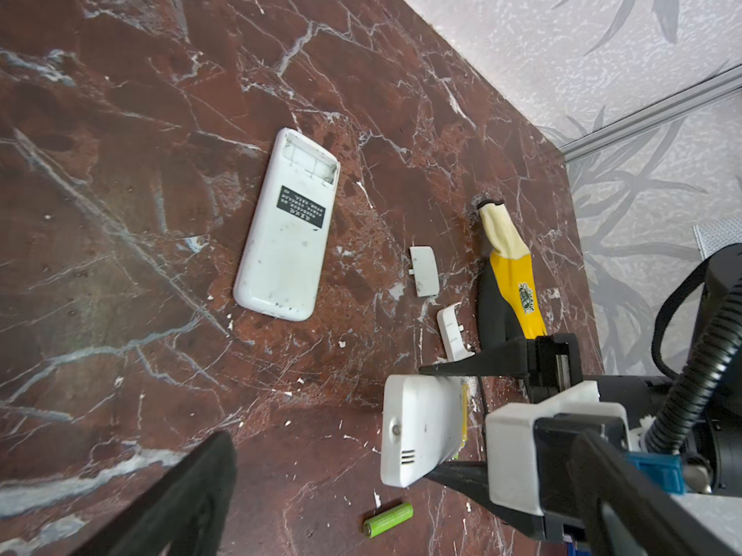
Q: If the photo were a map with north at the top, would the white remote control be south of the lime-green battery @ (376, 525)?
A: no
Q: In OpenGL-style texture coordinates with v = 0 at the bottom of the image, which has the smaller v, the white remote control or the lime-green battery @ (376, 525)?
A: the lime-green battery
